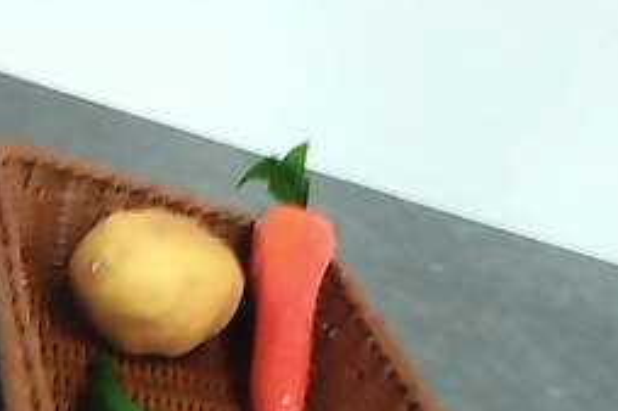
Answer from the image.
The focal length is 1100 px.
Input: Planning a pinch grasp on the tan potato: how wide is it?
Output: Around 7.0 centimeters
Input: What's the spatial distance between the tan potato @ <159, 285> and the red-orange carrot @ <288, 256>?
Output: Around 8.4 centimeters
